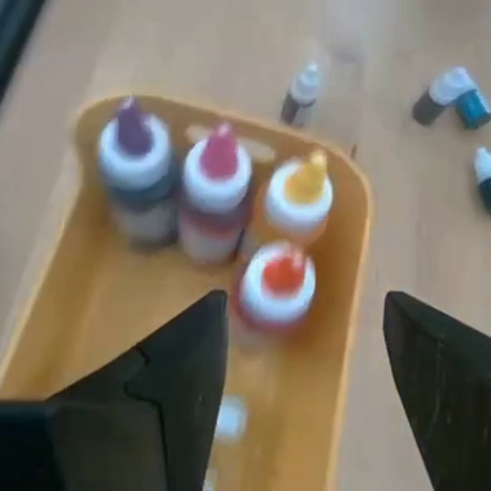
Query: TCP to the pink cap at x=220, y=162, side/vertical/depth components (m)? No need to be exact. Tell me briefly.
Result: Roughly 0.03 meters left, 0.03 meters up and 0.06 meters forward.
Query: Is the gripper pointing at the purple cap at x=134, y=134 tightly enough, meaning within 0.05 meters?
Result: No.
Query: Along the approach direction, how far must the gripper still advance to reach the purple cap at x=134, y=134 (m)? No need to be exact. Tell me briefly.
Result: 0.06 meters.
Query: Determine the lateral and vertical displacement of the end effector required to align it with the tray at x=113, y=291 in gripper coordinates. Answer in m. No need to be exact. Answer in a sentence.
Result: The in-plane displacement from the gripper axis to the tray at x=113, y=291 amounts to 0.09 meters left and 0.05 meters down.
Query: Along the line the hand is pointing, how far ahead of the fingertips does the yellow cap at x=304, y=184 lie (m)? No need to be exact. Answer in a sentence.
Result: It's 0.07 meters.
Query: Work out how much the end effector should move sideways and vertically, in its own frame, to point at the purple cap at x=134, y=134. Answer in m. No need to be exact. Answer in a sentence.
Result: Aligning the claw with the purple cap at x=134, y=134 in the gripper's own frame takes 0.06 meters left and 0.04 meters up.
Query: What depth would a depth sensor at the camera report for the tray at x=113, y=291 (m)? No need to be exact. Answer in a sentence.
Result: That's 0.24 meters.
